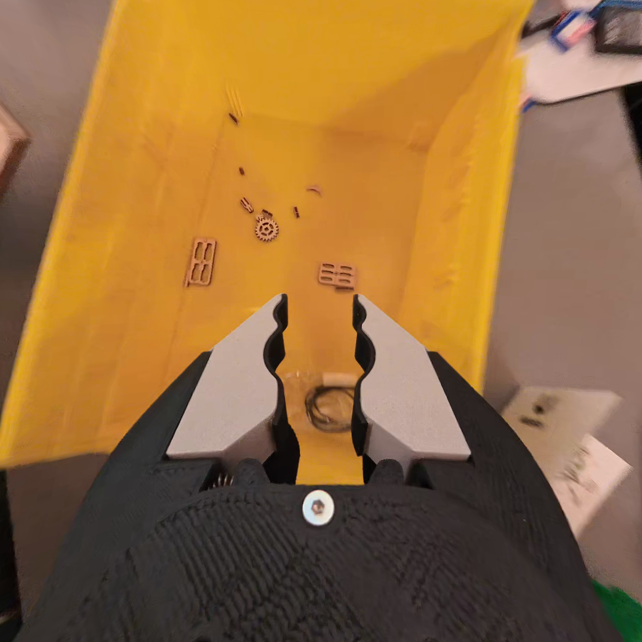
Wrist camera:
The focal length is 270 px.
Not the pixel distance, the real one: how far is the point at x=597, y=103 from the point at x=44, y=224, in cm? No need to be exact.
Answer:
Looks like 50 cm.
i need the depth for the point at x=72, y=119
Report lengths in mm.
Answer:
Depth: 242 mm.
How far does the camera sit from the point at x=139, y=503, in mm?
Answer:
54 mm or so.
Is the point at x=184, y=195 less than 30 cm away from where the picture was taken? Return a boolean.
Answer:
true
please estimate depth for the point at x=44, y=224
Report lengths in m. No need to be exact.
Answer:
That's 0.24 m.
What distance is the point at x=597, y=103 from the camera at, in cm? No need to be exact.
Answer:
It's roughly 24 cm from the lens.
